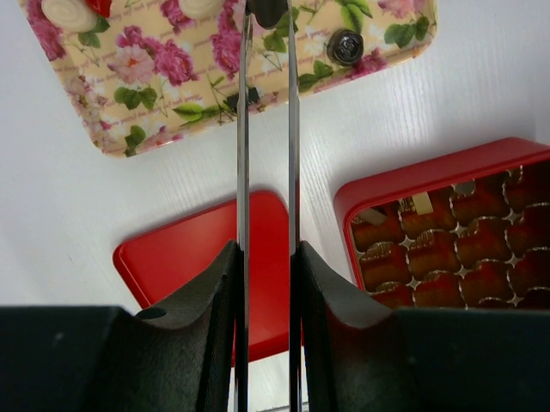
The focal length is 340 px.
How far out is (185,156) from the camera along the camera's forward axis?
0.31 m

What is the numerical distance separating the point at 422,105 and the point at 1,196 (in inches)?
15.87

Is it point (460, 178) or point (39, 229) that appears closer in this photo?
point (460, 178)

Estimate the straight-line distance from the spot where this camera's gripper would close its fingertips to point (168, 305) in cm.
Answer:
7.6

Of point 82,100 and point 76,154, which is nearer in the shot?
point 82,100

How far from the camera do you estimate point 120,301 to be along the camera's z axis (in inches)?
14.60

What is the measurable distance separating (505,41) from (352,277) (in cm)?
23.5

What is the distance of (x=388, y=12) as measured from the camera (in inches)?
10.24

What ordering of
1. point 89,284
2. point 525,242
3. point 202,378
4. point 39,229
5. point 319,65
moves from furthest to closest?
1. point 89,284
2. point 39,229
3. point 525,242
4. point 319,65
5. point 202,378

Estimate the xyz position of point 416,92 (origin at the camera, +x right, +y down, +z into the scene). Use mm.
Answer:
(119, -98, 284)

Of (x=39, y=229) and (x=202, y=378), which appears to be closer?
(x=202, y=378)

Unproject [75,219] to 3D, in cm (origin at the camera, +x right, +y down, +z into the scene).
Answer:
(-20.0, 1.1, 33.4)

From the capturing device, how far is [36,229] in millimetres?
339

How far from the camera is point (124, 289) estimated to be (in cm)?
36.4

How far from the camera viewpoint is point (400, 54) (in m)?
0.27

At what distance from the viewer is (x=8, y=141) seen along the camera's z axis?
0.30 meters

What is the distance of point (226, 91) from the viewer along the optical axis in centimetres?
28.3

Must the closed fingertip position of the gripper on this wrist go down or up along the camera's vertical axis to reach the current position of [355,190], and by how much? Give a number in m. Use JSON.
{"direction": "up", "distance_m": 0.034}

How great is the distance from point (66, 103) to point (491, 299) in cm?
41.9

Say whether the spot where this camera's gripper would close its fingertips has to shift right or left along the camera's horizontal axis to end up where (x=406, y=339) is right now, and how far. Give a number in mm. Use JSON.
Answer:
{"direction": "right", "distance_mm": 17}

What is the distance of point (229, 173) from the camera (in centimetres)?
31.3

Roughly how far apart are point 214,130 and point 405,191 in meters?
0.17

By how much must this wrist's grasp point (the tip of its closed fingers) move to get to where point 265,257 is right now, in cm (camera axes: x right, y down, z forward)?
(-0.7, 3.3, 19.4)

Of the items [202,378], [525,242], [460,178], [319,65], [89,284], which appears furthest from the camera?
[89,284]

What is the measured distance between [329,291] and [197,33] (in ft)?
0.83

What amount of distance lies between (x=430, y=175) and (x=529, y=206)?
0.11 metres

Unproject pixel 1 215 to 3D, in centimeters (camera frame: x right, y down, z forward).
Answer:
(-27.5, 0.8, 33.4)
